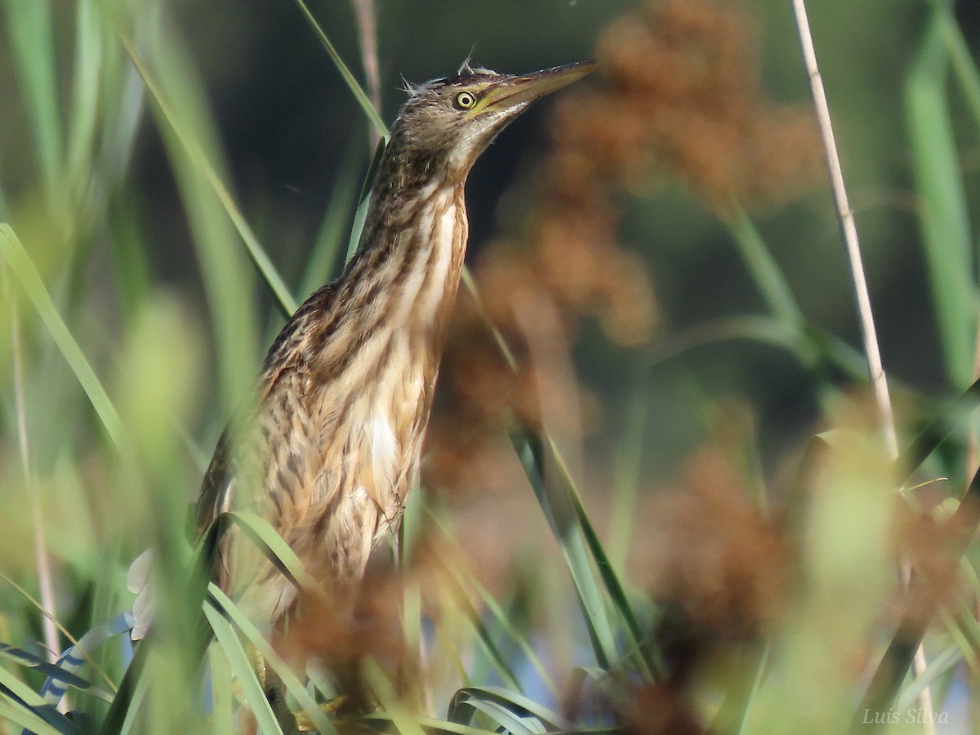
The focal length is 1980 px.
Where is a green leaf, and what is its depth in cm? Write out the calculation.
Location: (569, 549)
Endpoints: (523, 431), (612, 661)
Span in the image = √((612 - 523)² + (661 - 431)²) = 247 px
Physical span ≈ 9.5 cm
Depth = focal length · physical span / span in the image = 1980 · 9.5 / 247 = 76.2 cm
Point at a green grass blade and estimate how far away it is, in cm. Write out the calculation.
Location: (214, 182)
Endpoints: (119, 31), (292, 312)
Span in the image = √((292 - 119)² + (312 - 31)²) = 330 px
Physical span ≈ 13.6 cm
Depth = focal length · physical span / span in the image = 1980 · 13.6 / 330 = 81.6 cm
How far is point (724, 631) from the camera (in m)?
0.55
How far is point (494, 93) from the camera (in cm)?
102.0
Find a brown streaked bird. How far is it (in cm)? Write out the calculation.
Location: (362, 354)
Endpoints: (251, 616), (487, 72)
Span in the image = √((487 - 251)² + (616 - 72)²) = 593 px
Physical span ≈ 30.8 cm
Depth = focal length · physical span / span in the image = 1980 · 30.8 / 593 = 102.8 cm
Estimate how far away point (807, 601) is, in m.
0.57
